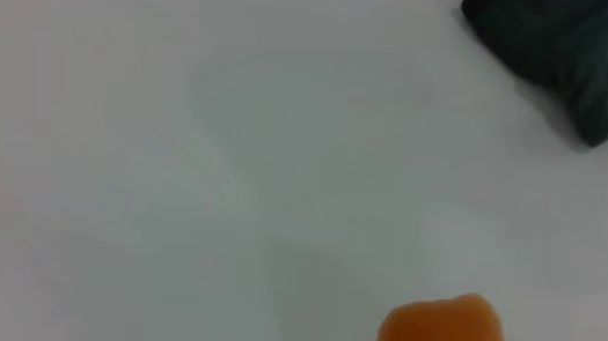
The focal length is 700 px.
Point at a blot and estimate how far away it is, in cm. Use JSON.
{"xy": [442, 327], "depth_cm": 25.8}
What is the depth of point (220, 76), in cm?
31.0
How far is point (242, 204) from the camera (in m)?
0.281
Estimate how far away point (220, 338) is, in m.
0.256
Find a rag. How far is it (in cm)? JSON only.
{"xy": [569, 41], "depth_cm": 29.9}
